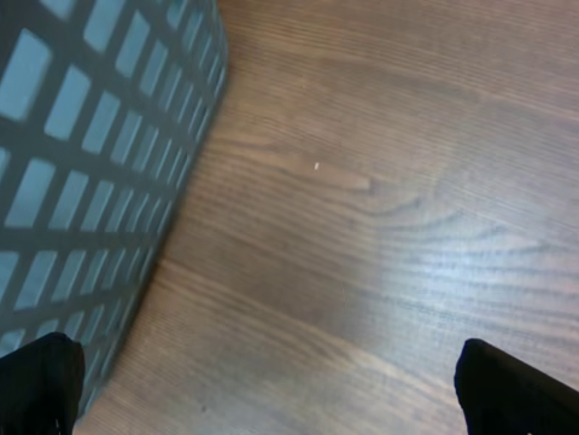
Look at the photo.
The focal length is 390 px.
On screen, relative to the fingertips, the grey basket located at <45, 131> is higher.
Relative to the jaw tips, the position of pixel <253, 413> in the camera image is lower.
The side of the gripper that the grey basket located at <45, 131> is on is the left.
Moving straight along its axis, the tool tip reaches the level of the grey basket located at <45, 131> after 7.0 centimetres.
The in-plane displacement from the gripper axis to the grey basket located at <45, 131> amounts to 7.9 centimetres to the left and 3.8 centimetres up.
